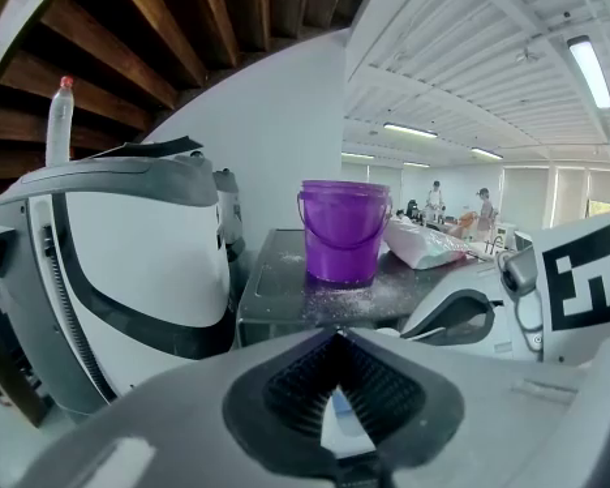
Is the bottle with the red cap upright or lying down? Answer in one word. Upright
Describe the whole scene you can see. A purple bucket stands on a dark surface dusted with pale powder, next to a plump, whitish plastic bag. Large white and grey equipment is on the left, with a bottle on top of it, and part of a black-and-white marker is on the right. Behind them is a bright room with white walls, ceiling lights and a couple of people in the distance.
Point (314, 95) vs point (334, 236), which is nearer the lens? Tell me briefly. Point (334, 236), it seems.
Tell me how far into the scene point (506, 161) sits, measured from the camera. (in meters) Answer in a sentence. That's 3.07 metres.
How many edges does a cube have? A cube has 12 edges.
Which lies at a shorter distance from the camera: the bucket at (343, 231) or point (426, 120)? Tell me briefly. The bucket at (343, 231).
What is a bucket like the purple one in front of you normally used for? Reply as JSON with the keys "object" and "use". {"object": "bucket", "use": "holding and carrying liquids or loose materials"}
